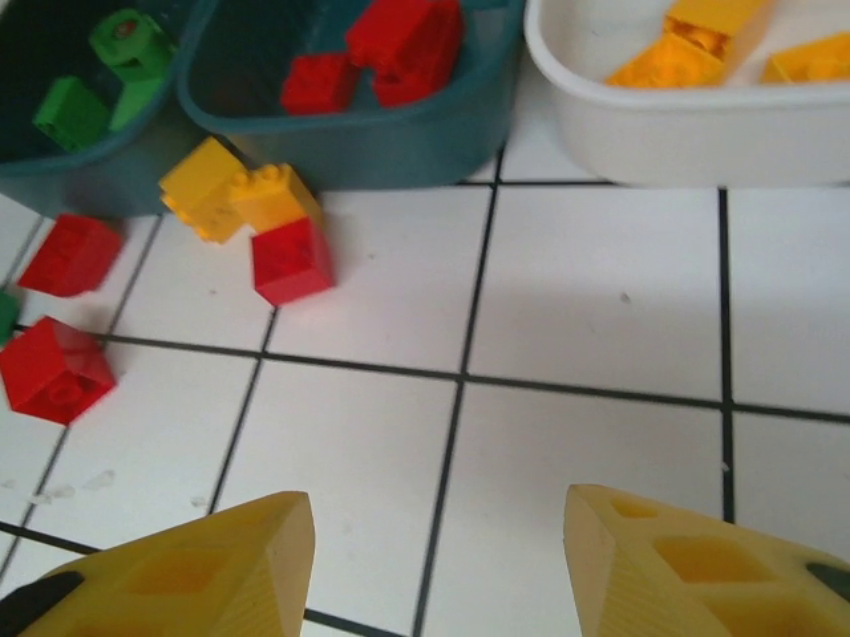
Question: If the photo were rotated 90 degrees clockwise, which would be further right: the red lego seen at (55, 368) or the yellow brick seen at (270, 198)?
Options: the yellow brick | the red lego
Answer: the yellow brick

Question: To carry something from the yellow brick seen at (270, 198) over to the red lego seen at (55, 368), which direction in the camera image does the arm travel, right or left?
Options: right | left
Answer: left

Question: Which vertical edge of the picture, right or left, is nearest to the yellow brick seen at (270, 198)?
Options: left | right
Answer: left

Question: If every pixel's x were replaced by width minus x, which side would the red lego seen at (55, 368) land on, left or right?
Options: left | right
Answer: right

